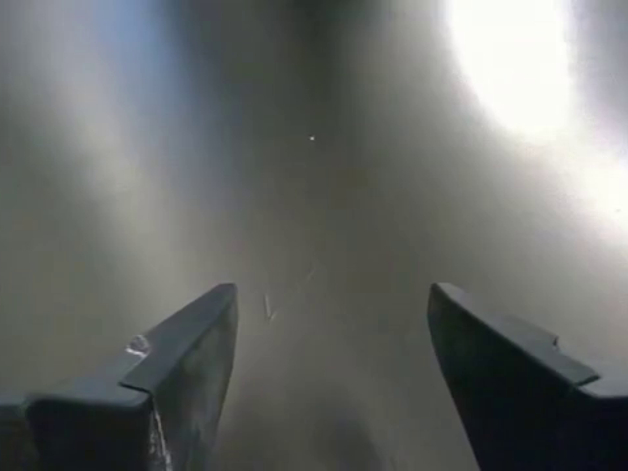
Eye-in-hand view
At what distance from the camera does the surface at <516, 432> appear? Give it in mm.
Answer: 74 millimetres
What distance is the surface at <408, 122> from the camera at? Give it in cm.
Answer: 27.1 centimetres
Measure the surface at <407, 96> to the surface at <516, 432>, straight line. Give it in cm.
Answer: 24.2 centimetres
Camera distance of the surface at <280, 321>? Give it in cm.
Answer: 20.7 centimetres
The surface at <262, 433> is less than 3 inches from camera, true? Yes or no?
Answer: no
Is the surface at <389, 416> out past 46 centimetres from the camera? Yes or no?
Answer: no
